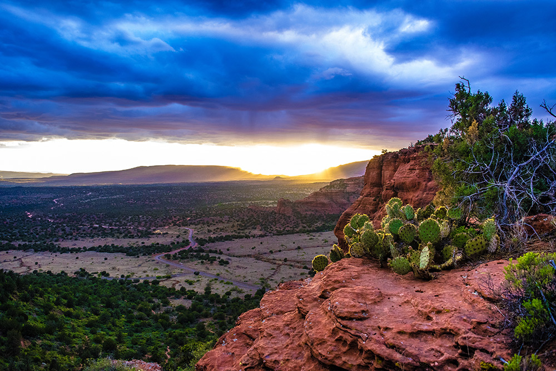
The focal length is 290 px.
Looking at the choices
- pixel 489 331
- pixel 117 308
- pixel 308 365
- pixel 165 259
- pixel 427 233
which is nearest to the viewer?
pixel 489 331

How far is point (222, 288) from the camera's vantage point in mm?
26891

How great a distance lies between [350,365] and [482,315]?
216 cm

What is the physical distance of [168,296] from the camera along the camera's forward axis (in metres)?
24.9

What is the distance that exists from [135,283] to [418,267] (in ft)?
91.5

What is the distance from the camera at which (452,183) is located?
42.2 feet

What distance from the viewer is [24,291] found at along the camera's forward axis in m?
17.6

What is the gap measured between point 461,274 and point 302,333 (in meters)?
3.59

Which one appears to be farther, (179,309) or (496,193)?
(179,309)

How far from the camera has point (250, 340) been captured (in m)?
6.96

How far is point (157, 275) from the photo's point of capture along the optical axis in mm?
30766

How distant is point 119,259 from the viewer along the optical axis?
124ft

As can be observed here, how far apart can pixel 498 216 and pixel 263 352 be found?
8.26 metres

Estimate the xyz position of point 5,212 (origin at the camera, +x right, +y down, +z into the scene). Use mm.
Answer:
(-70333, 7041, 76125)

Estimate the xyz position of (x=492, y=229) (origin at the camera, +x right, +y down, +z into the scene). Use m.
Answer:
(5.20, 1.08, 7.15)

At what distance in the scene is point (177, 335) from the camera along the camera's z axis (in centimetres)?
1748

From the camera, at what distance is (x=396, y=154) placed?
72.5 feet

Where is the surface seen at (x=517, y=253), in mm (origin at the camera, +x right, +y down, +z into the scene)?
(5278, 1505, 6480)

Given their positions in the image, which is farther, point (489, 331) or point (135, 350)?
point (135, 350)

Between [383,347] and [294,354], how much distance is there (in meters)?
1.84

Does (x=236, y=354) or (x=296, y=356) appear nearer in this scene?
(x=296, y=356)

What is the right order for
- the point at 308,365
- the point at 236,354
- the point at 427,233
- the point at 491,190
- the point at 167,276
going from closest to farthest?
1. the point at 308,365
2. the point at 236,354
3. the point at 427,233
4. the point at 491,190
5. the point at 167,276

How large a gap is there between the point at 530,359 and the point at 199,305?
22.1 m
